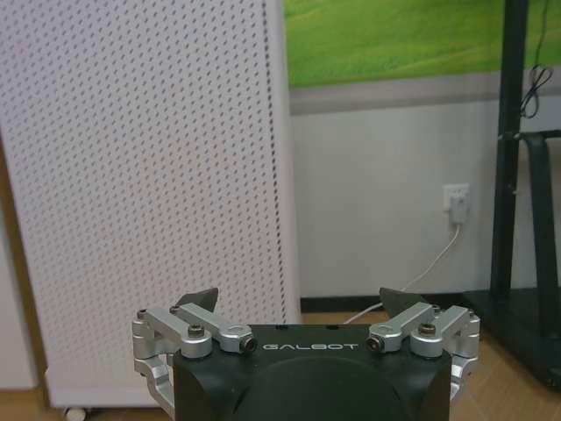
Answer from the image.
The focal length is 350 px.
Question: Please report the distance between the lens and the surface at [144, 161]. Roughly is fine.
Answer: 65 centimeters or so.

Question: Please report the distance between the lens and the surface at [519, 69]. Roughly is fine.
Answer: 92 centimeters or so.

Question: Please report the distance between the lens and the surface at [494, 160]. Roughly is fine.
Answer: 111 centimeters or so.

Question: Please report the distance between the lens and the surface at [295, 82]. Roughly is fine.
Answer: 110 centimeters or so.

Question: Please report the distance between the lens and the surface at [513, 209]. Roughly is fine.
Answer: 99 centimeters or so.

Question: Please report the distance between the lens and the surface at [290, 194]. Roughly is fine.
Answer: 66 centimeters or so.

